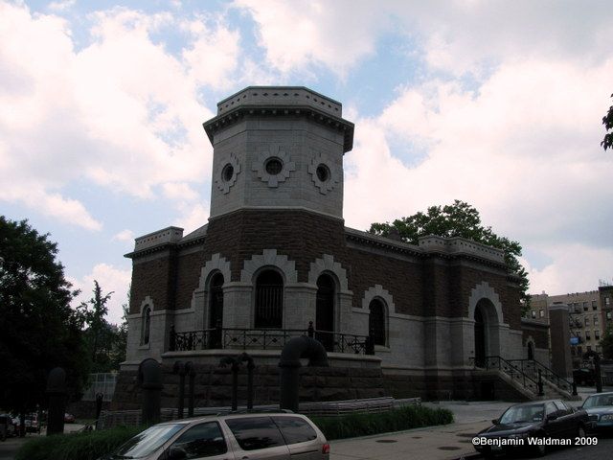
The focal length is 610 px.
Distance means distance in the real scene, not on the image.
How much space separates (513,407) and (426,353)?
1612 cm

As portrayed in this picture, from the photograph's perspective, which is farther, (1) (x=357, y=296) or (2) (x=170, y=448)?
(1) (x=357, y=296)

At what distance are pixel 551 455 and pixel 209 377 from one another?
37.0ft

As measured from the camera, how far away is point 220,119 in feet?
81.8

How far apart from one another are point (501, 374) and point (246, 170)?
16.5 m

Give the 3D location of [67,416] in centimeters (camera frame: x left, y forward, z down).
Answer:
(1930, 4891, 1505)

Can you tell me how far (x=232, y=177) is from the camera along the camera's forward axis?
79.5ft

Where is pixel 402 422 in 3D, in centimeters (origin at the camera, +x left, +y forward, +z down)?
(-293, 1841, 584)

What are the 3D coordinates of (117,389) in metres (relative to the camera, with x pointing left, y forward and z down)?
(8.81, 28.19, 7.42)

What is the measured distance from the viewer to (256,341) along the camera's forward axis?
21859mm

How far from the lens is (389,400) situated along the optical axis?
66.3ft

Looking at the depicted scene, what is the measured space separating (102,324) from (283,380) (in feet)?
168

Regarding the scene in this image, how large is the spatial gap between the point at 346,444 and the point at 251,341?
706cm

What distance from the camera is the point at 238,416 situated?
389 inches

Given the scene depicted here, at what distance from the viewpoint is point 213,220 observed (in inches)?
969

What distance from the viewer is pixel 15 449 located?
27.4 meters

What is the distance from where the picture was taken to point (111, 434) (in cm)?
1394

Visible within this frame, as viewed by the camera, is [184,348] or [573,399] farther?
[573,399]

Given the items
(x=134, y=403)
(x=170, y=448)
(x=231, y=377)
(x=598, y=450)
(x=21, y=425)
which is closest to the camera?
(x=170, y=448)

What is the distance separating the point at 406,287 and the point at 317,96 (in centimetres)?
1135

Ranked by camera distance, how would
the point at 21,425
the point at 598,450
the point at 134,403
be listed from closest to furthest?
the point at 598,450
the point at 134,403
the point at 21,425

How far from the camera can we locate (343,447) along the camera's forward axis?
15188 millimetres

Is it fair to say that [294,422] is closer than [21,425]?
Yes
